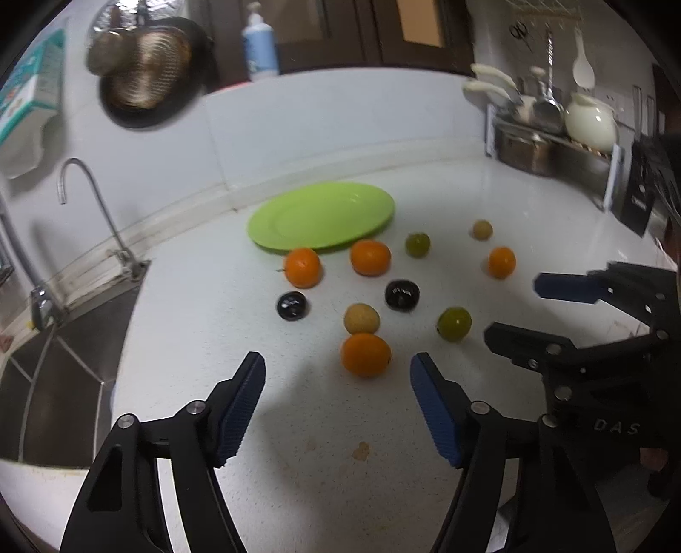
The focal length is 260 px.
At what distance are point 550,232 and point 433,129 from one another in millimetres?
405

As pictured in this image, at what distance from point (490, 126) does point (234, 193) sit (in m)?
0.693

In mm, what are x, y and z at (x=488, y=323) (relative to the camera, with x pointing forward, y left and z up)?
(200, -132, -31)

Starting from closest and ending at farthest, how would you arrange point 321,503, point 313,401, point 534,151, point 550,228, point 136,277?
point 321,503 < point 313,401 < point 550,228 < point 136,277 < point 534,151

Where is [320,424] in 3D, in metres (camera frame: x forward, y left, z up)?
(0.160, 0.011, -0.092)

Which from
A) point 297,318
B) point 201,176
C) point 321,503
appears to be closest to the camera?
point 321,503

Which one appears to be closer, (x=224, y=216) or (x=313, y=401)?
(x=313, y=401)

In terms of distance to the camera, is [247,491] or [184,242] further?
[184,242]

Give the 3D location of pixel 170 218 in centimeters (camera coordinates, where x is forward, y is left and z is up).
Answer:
(42.7, 33.0, 13.9)

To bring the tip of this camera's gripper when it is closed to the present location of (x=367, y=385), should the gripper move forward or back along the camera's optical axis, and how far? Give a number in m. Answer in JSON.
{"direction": "forward", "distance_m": 0.048}

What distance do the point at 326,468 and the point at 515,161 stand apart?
2.501 feet

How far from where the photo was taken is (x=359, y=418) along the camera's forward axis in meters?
0.160

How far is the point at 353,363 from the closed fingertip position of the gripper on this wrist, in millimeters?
45

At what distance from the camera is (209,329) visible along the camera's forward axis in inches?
9.50

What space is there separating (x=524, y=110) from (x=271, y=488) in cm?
83.8

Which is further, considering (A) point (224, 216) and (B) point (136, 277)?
(A) point (224, 216)

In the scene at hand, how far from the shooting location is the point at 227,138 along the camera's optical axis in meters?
0.399

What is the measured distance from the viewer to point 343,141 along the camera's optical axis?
48.9 centimetres

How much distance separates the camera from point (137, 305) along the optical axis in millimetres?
293

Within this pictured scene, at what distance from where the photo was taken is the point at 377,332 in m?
0.214

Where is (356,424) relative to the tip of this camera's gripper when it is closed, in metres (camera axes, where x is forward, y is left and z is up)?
(0.027, -0.013, -0.056)

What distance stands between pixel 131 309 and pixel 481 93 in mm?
943

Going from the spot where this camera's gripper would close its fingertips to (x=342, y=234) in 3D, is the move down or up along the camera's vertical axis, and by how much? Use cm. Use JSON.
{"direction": "up", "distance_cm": 10.2}

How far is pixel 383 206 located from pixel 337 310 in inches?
7.64

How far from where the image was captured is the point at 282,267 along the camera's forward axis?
0.304 metres

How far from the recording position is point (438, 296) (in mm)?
235

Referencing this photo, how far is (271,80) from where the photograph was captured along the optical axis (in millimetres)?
359
